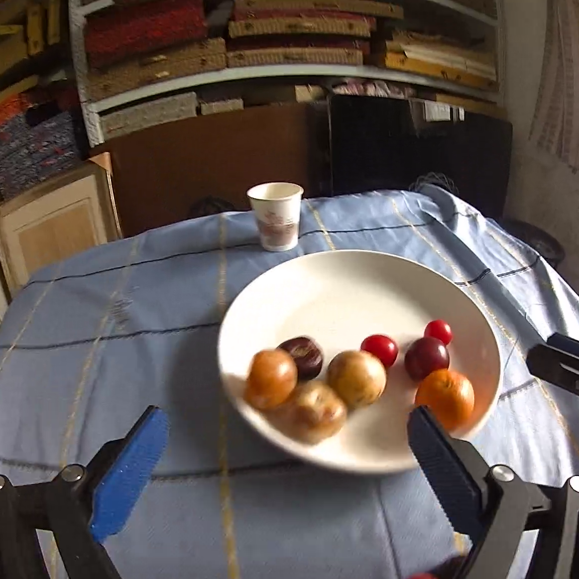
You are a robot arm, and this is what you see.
In reality, the paper cup is 6 cm wide.
In this image, the depth of the white plate is roughly 35 cm.
